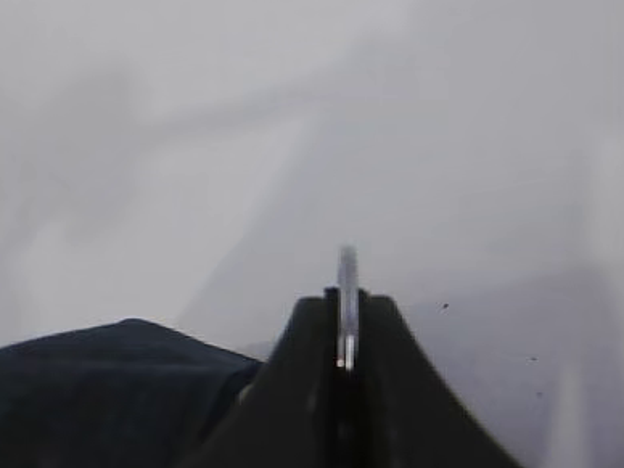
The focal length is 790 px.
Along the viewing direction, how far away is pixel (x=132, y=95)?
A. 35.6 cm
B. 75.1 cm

A.

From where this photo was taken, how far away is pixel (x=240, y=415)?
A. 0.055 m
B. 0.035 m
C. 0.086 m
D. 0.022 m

C.

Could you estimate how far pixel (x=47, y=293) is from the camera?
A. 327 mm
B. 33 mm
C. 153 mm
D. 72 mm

A.

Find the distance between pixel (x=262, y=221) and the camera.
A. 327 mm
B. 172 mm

A.

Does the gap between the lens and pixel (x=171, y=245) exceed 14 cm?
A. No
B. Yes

B.

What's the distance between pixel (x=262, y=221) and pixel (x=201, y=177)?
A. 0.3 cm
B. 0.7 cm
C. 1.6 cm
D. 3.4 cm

D.

